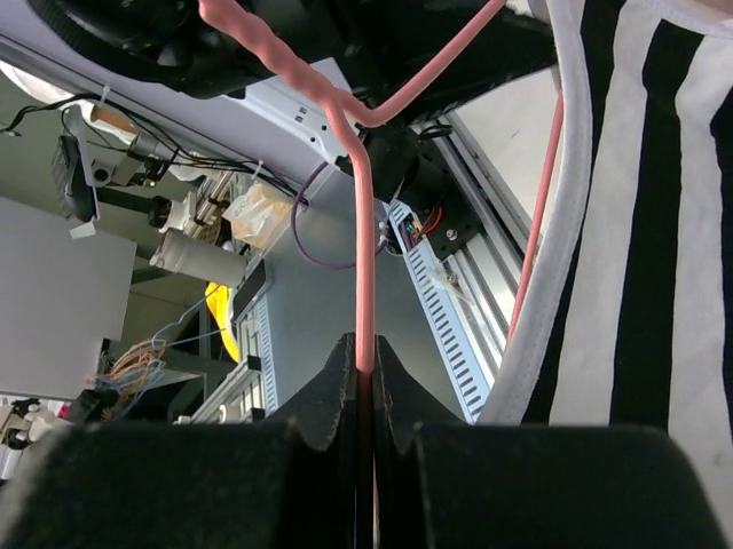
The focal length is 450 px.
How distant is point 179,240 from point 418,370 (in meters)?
0.642

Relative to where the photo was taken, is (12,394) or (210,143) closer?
(210,143)

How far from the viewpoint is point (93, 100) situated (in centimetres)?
67.7

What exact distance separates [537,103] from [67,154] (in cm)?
71.0

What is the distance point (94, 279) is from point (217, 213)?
4.567 ft

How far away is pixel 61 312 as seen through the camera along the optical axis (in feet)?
7.051

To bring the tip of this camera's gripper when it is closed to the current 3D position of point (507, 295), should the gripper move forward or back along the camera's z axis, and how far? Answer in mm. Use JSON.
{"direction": "forward", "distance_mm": 323}

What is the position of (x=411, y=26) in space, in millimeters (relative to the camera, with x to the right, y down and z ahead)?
(18, -111, 195)

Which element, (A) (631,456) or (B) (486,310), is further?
(B) (486,310)

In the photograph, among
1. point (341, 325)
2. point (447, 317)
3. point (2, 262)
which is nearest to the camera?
point (447, 317)

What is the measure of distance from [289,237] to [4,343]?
5.921 feet

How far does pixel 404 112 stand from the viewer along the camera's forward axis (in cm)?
22.9

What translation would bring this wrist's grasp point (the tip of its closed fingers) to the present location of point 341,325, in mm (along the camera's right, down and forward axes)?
(-43, 51, 533)

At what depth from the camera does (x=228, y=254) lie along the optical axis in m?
1.025

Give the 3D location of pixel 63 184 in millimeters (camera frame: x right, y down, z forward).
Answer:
(-484, -149, 697)

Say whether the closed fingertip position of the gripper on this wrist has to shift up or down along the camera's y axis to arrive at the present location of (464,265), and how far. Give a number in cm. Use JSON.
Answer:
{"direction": "up", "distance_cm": 3.5}

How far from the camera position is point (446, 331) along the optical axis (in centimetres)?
52.1

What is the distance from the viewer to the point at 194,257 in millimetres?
961

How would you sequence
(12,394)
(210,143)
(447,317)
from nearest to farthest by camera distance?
(447,317) → (210,143) → (12,394)

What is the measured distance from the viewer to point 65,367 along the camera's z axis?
207.0cm

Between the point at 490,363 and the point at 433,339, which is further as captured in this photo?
the point at 433,339

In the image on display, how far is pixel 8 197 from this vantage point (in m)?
2.162

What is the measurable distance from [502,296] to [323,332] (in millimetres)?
326

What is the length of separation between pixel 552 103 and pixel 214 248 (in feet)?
2.492

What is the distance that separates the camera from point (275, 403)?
760mm

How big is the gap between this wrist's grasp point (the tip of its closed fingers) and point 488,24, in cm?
14.1

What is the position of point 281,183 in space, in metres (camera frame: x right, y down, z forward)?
(-0.174, -0.186, 0.868)
